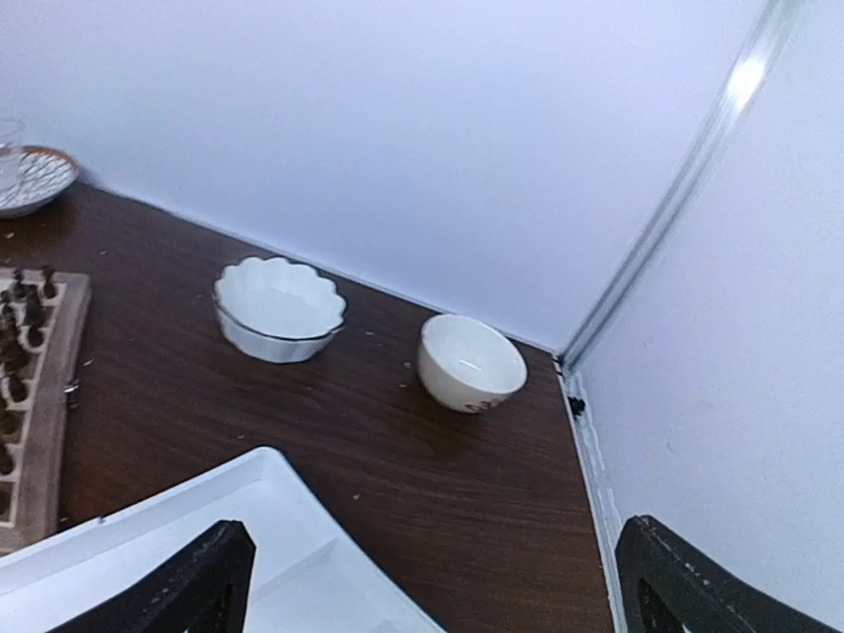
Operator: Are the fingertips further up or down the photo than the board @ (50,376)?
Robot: down
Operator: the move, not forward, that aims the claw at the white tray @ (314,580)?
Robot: left 81 mm; down 190 mm
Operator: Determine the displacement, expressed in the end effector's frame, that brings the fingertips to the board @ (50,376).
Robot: left 301 mm; down 64 mm; forward 158 mm
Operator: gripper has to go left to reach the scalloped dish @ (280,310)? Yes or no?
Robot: yes
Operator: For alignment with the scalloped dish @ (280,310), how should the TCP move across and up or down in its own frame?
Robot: left 165 mm; down 99 mm
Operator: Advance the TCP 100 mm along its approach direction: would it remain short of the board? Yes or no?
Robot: yes
